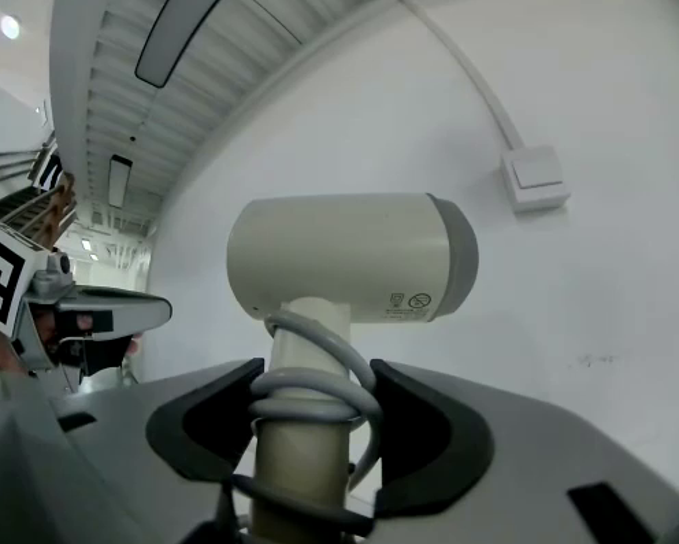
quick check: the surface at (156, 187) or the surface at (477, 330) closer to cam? the surface at (477, 330)
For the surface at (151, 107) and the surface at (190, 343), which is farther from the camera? The surface at (151, 107), I'd say.
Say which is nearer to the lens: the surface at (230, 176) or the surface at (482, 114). The nearer one is the surface at (482, 114).
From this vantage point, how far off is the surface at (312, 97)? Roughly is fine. The surface at (312, 97) sits about 577 mm away.
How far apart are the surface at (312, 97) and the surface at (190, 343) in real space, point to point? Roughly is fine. That's roughly 1145 mm.
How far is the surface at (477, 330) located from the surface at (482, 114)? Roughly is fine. I get 380 mm.
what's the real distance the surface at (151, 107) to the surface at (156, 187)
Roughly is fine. Just about 1375 mm.
